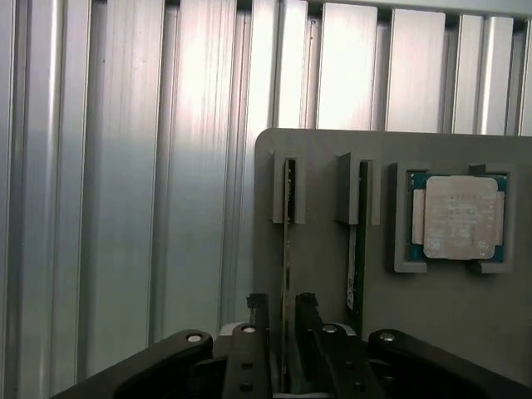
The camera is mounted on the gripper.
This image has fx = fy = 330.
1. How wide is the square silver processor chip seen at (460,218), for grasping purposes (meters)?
Maybe 0.039 meters.
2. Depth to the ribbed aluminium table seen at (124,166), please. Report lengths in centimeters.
Close to 18.2 centimeters.
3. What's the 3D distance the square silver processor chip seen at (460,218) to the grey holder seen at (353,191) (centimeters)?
It's about 6.1 centimeters.
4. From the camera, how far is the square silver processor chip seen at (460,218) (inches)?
Somewhere near 6.6 inches.
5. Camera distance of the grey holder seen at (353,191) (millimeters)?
About 157 millimeters.
